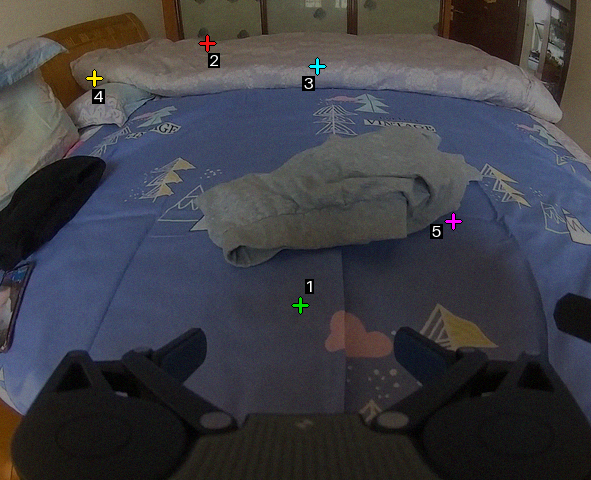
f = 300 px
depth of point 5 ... 14.8 in
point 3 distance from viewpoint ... 32.8 in
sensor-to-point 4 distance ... 35.4 in
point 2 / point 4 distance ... 26.5 in
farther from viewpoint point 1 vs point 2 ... point 2
